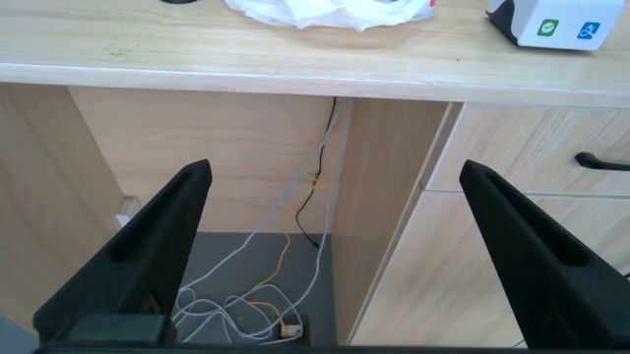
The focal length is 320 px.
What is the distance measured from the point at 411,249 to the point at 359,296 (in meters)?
0.25

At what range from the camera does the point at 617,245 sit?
0.52m

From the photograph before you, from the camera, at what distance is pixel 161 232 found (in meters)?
0.09

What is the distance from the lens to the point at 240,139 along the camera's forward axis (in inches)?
34.29

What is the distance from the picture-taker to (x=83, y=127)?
807 mm

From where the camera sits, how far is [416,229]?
440 millimetres

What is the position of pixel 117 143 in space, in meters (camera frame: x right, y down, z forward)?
(-0.518, -0.112, 0.878)

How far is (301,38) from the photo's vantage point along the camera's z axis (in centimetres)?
33.3

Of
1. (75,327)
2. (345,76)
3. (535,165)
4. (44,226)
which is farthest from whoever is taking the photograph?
(44,226)

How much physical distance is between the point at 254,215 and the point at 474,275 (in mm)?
754

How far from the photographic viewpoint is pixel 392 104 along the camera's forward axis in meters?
0.49

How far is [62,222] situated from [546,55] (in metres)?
0.95

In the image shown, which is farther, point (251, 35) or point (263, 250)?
point (263, 250)

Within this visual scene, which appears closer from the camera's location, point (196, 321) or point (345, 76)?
point (345, 76)

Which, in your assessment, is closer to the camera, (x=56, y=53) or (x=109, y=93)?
(x=56, y=53)

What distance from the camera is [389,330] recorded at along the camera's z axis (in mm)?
687

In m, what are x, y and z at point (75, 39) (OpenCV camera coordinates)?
(-0.231, -0.144, 0.320)

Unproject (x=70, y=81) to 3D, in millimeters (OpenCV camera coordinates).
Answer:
(-219, -95, 296)

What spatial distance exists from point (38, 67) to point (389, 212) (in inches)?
17.64

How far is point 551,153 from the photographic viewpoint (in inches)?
15.34

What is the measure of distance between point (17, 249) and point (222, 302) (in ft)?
1.78

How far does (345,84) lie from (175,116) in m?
0.65

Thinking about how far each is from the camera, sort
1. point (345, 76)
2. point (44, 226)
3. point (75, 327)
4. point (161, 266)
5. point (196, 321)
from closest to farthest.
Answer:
point (75, 327) → point (161, 266) → point (345, 76) → point (44, 226) → point (196, 321)
